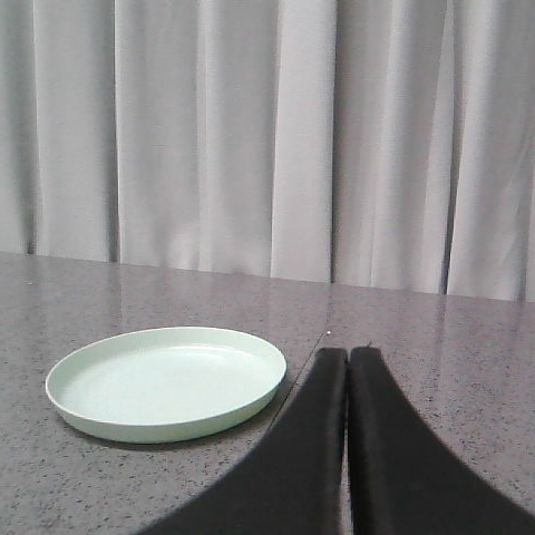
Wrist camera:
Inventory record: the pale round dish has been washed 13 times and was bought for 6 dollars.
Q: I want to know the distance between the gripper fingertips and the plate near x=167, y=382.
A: The gap between the jaw tips and the plate near x=167, y=382 is about 390 mm.
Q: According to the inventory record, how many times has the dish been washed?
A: It has been washed 13 times.
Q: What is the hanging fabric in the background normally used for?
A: It is normally used to block light or give privacy.
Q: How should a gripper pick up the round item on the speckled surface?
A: Grip it by the rim and keep it level while lifting.
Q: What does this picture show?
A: A shallow, pale green round dish sits on a speckled surface in front of a grey curtain, with a dark, blurry shape in the foreground.
